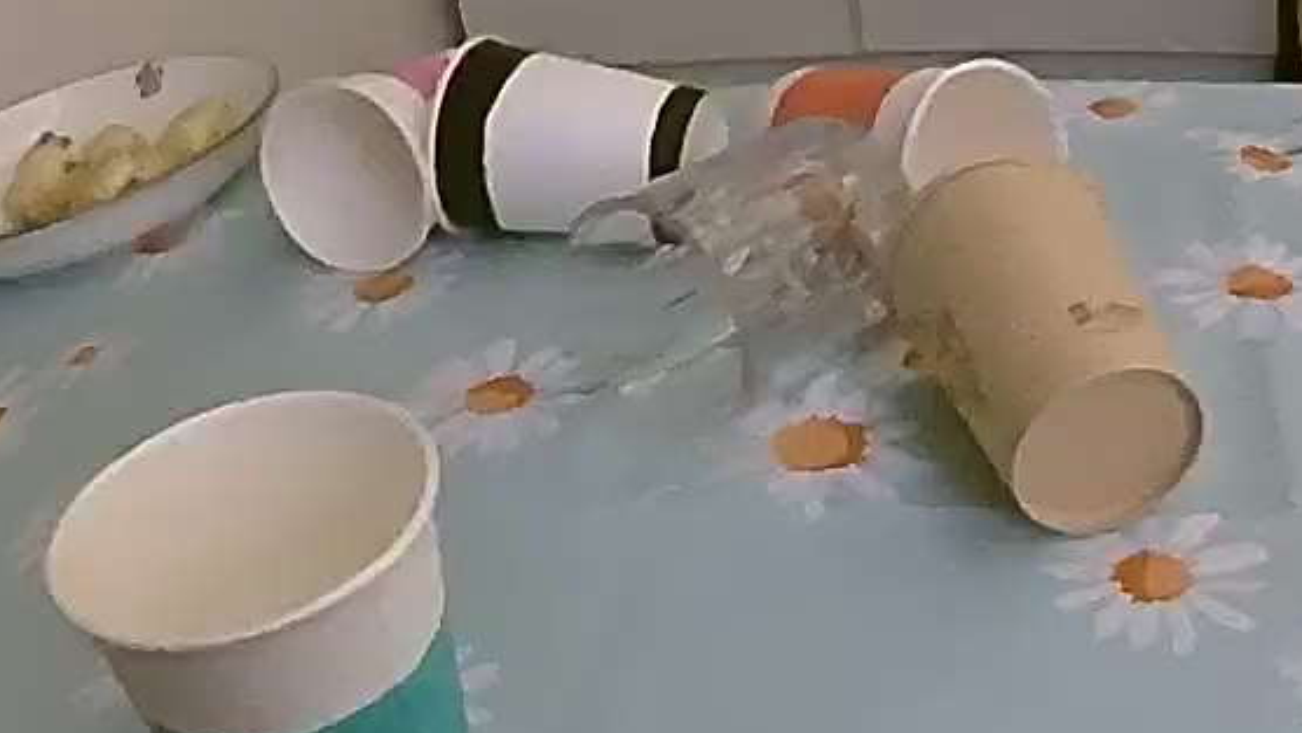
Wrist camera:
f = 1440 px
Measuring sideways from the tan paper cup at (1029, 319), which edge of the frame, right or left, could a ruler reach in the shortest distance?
right
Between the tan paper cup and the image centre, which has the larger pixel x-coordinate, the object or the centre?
the object
